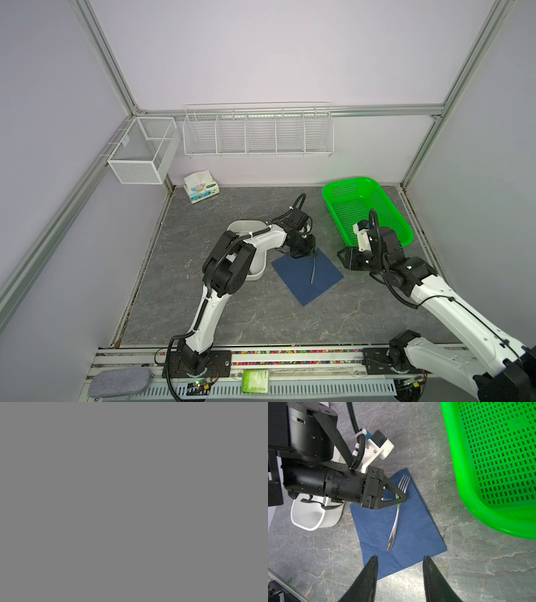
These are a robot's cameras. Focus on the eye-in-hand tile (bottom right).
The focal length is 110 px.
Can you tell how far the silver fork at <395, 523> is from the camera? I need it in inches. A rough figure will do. about 11 in
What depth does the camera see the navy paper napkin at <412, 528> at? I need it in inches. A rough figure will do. about 10 in
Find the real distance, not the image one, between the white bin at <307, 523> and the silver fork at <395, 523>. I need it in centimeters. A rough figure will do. about 29 cm
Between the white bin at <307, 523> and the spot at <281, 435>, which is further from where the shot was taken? the white bin at <307, 523>
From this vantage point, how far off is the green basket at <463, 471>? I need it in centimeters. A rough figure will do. about 15 cm
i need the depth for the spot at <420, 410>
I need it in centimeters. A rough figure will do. about 31 cm
